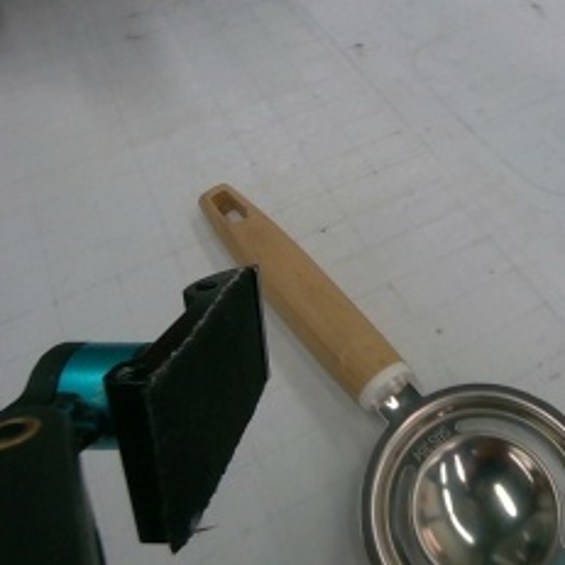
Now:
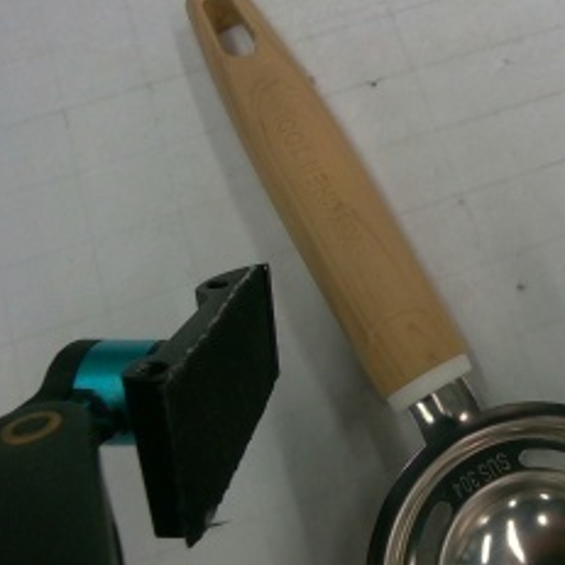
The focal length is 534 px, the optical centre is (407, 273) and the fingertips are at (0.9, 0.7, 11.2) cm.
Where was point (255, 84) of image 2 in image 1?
[250, 234]
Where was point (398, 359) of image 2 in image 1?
[361, 368]
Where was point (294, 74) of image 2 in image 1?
[274, 228]
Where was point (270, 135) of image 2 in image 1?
[262, 259]
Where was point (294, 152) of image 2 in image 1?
[278, 265]
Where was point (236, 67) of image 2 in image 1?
[236, 227]
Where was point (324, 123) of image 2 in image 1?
[295, 248]
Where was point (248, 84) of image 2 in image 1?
[245, 235]
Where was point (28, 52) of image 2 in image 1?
[92, 246]
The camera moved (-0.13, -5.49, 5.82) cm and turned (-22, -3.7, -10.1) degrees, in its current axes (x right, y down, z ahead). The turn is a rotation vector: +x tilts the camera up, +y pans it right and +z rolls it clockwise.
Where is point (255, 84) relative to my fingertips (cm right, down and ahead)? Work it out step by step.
Same point in image 1: (250, 234)
Lens distortion: small
Without the rotation = (250, 234) rotated by (22, 3.7, 10.1) degrees = (300, -14)
Disparity in y = -14 - 84 = -98 px
Pixels from centre = -14 - 273 = -287 px
Depth = (focal length * move down - pixels from centre * move ahead) / disparity = (534 * (-5.49) - (-287) * 5.82) / (-98) = (-2931.66 - (-1670.34)) / (-98) = -1261.32 / (-98) = 12.9 cm
Right of the camera = (x - centre x) * depth / focal length = (255 - 407) * 12.9 / 534 = -3.7 cm
Down from the camera = (y - centre y) * depth / focal length = (84 - 273) * 12.9 / 534 = -4.6 cm
From the fingertips = (right, down, depth) - fingertips = (-3.7, -4.6, 12.9) - (0.9, 0.7, 11.2) = (-4.6, -5.3, 1.7) cm
Would the fingertips close on that exact spot? no
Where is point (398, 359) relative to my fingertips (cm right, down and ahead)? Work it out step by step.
Same point in image 1: (361, 368)
Lens distortion: small
Without the rotation = (361, 368) rotated by (22, 3.7, 10.1) degrees = (398, 155)
Disparity in y = 155 - 359 = -204 px
Pixels from centre = 155 - 273 = -118 px
Depth = (focal length * move down - pixels from centre * move ahead) / disparity = (534 * (-5.49) - (-118) * 5.82) / (-204) = (-2931.66 - (-686.76)) / (-204) = -2244.9 / (-204) = 11.0 cm
Right of the camera = (x - centre x) * depth / focal length = (398 - 407) * 11.0 / 534 = -0.2 cm
Down from the camera = (y - centre y) * depth / focal length = (359 - 273) * 11.0 / 534 = 1.8 cm
From the fingertips = (right, down, depth) - fingertips = (-0.2, 1.8, 11.0) - (0.9, 0.7, 11.2) = (-1.1, 1.1, -0.2) cm
Would the fingertips close on that exact spot? maybe
